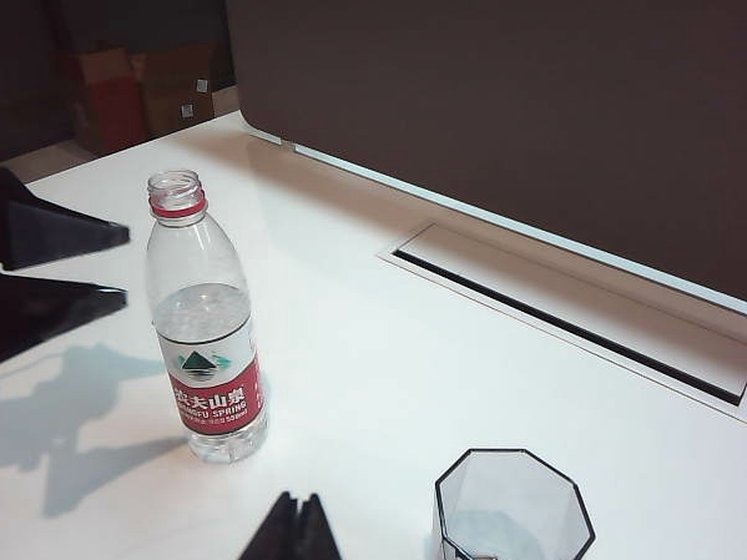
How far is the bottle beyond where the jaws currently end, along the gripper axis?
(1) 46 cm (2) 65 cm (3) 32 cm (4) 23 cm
4
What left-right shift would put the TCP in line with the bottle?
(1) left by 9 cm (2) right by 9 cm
1
